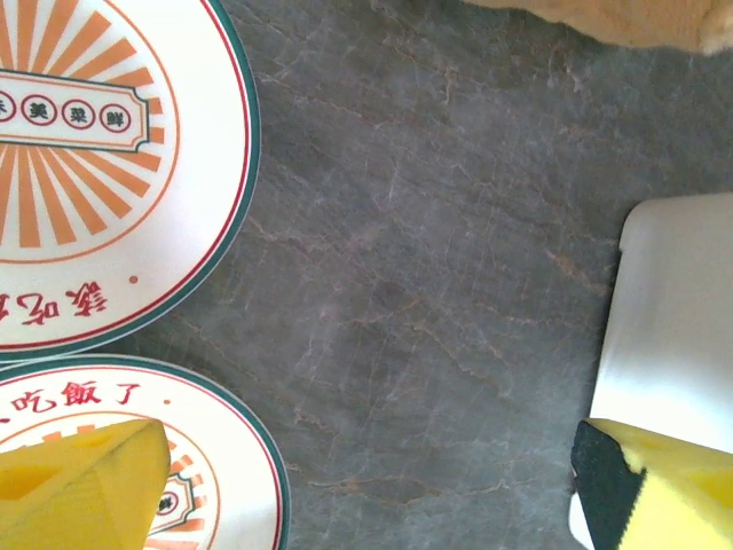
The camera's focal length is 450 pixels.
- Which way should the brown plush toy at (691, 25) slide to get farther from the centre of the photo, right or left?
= right
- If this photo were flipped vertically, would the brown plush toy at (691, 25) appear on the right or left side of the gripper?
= right
